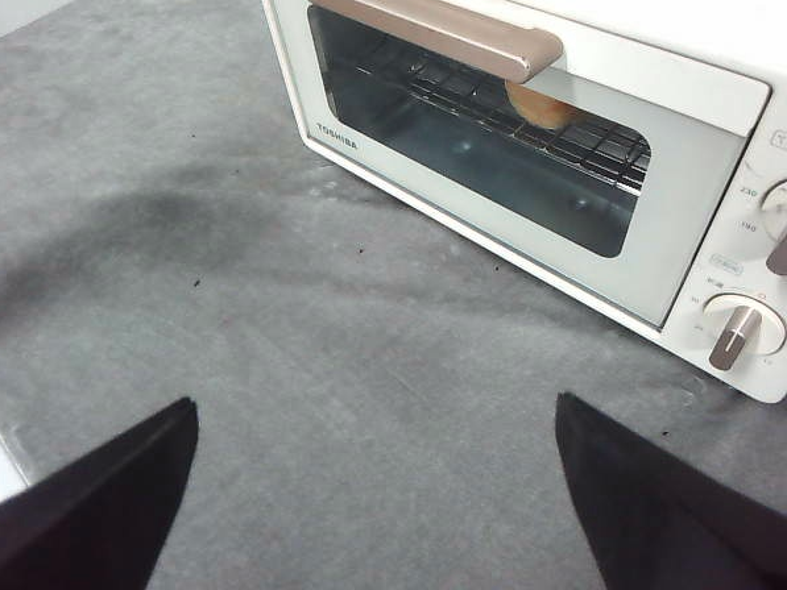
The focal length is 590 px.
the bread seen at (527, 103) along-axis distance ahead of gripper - 24 cm
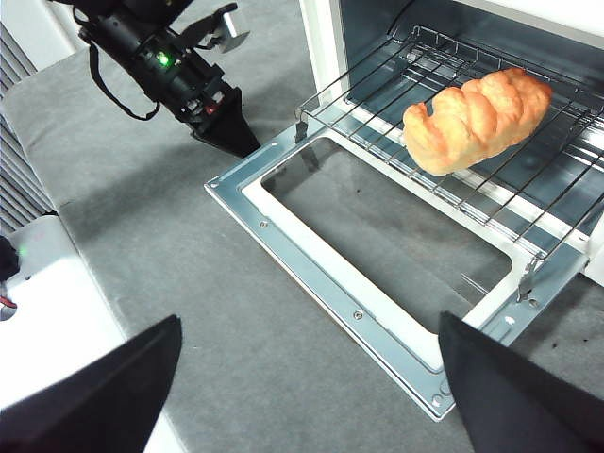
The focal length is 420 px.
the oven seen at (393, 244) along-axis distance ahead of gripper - 26 cm
